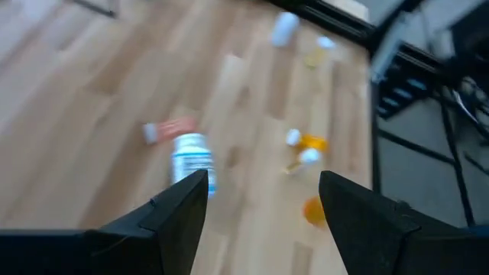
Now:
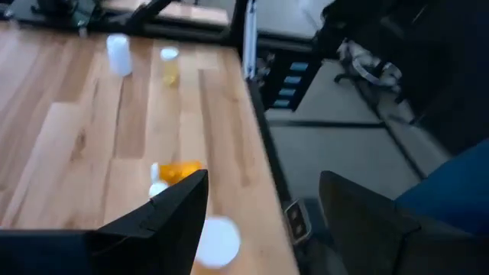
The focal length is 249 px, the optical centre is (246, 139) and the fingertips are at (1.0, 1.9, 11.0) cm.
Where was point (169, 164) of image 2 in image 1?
[302, 133]
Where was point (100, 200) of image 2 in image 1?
[253, 142]
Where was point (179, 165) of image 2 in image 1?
[309, 136]
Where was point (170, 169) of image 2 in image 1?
[302, 138]
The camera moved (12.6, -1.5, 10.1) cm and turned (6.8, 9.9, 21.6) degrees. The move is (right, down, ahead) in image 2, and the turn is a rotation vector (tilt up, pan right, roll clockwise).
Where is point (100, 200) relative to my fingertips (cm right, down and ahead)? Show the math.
In image 1: (253, 142)
Lens distortion: small
With the camera's turn undone = (253, 142) rotated by (-6.8, -9.9, -21.6) degrees = (217, 177)
Shift in x = 217 − 100 = 117 px
Pixels from centre = 217 − 246 = -29 px
Depth = (focal length × move right − pixels from centre × move ahead) / shift = (249 × 12.6 − (-29) × 10.1) / 117 = (3137.4 − (-292.9)) / 117 = 3430.3 / 117 = 29.3 cm
Right of the camera ≈ -17.4 cm
Down from the camera ≈ 7.3 cm
From the fingertips = (right, down, depth) − fingertips = (-17.4, 7.3, 29.3) − (1.0, 1.9, 11.0) = (-18.4, 5.4, 18.3) cm
Would closing now pinch that exact spot? no
